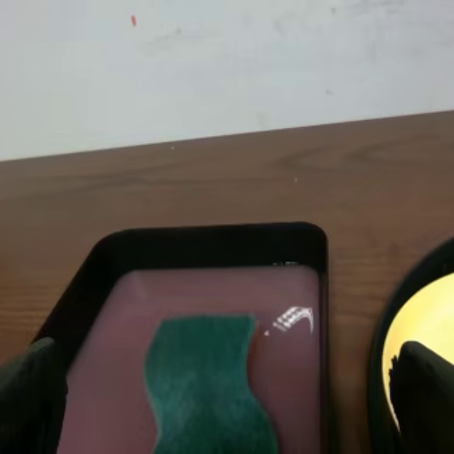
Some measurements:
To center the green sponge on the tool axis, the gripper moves 0.3 inches to the left and 5.2 inches down.
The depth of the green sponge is 9.3 inches.
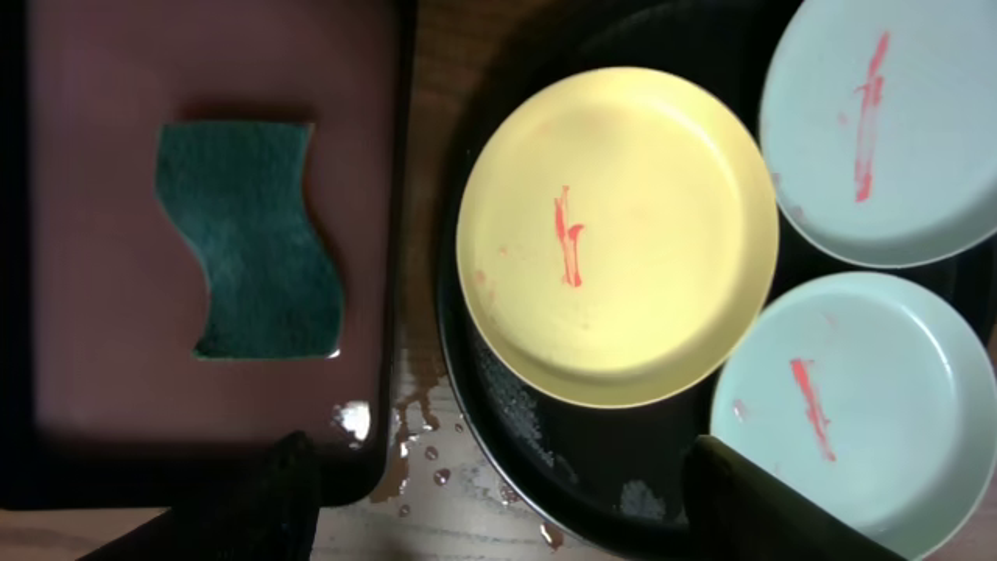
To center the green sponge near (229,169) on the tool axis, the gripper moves 4.9 inches to the left and 0.7 inches up.
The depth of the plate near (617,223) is 11.6 inches.
